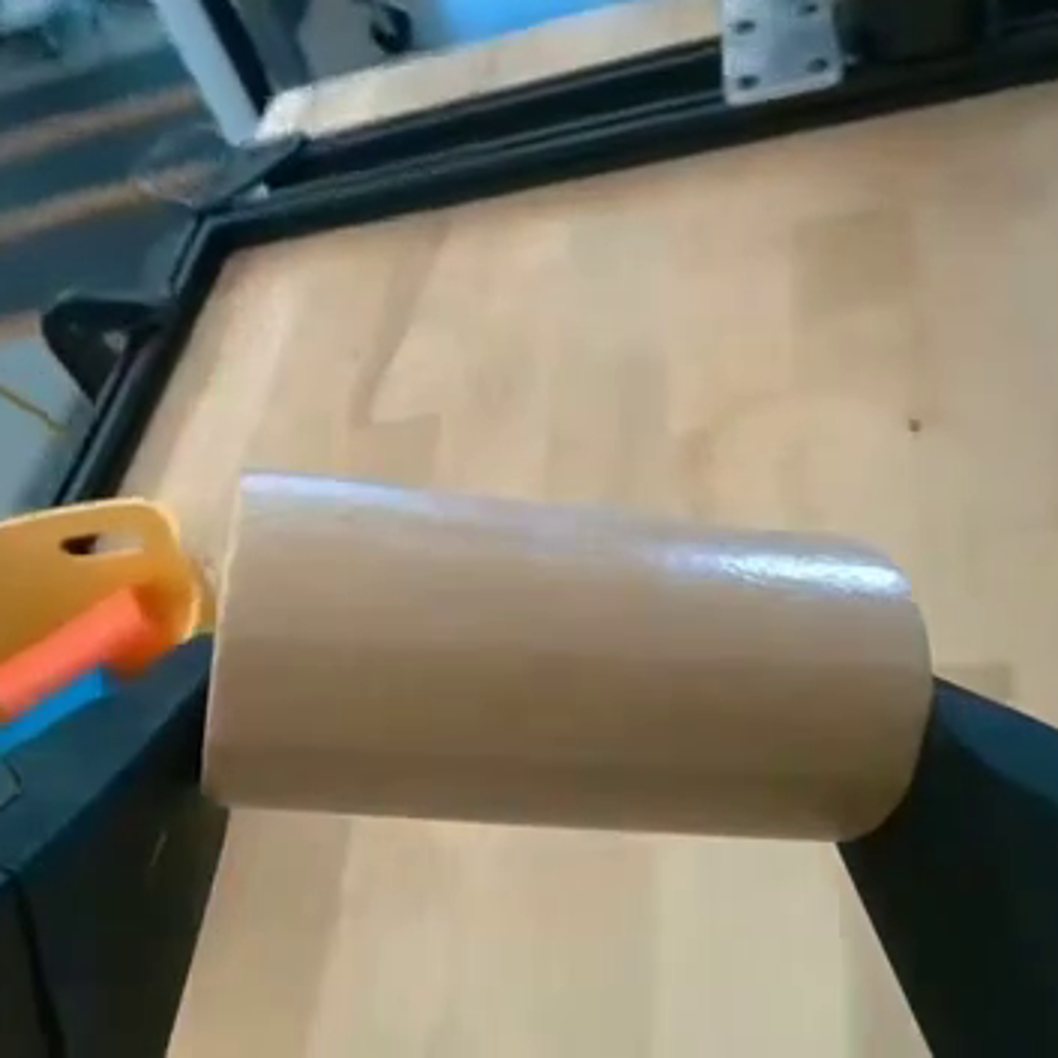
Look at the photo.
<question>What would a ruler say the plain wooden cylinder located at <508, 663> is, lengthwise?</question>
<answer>2.4 inches</answer>
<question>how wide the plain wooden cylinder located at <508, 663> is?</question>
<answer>1.1 inches</answer>
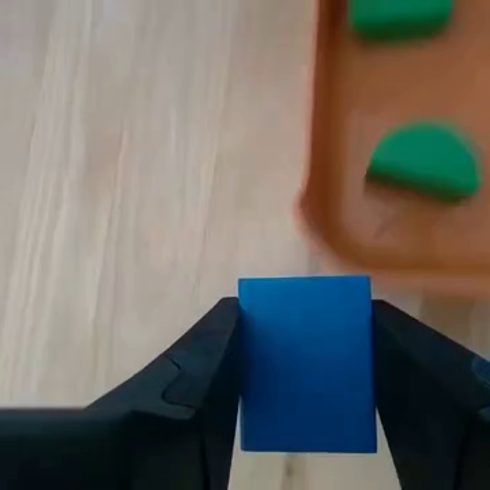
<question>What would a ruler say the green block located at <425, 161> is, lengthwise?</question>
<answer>1.4 inches</answer>
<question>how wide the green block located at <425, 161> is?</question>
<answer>1.0 inches</answer>
